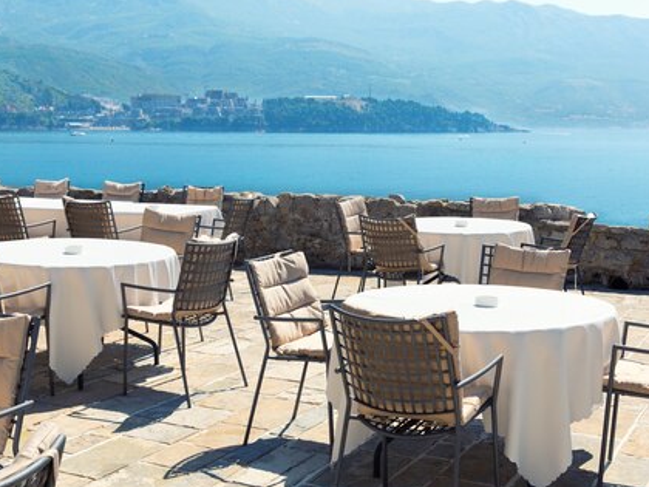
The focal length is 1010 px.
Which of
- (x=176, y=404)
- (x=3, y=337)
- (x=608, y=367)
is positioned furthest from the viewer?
(x=176, y=404)

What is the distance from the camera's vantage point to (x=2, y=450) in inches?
131

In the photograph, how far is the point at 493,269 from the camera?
566 centimetres

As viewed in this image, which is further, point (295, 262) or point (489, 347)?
point (295, 262)

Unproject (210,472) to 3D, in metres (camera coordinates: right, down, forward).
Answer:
(-0.48, 0.97, 4.27)

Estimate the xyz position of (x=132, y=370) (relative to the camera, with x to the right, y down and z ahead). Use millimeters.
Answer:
(-1158, 763, 6101)

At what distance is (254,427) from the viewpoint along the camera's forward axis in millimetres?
4912

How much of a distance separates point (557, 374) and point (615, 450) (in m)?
0.97

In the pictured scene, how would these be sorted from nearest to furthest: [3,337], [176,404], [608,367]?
[3,337], [608,367], [176,404]

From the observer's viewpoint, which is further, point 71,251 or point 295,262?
point 71,251

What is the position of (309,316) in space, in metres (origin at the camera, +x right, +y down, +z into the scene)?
(-0.07, 0.36, 5.01)

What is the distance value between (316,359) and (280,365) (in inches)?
65.4

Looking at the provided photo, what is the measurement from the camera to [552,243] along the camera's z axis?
9315mm

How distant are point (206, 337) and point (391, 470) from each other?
290cm

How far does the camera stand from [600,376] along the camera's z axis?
408cm

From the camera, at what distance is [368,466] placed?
4.37m

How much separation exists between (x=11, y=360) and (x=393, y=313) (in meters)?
1.59

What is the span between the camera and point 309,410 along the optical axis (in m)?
5.23

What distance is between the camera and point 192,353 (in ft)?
21.3

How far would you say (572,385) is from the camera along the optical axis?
3926mm

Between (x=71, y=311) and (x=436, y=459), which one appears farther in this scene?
(x=71, y=311)

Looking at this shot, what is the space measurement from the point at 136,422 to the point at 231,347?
1718 millimetres

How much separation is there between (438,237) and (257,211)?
11.1ft
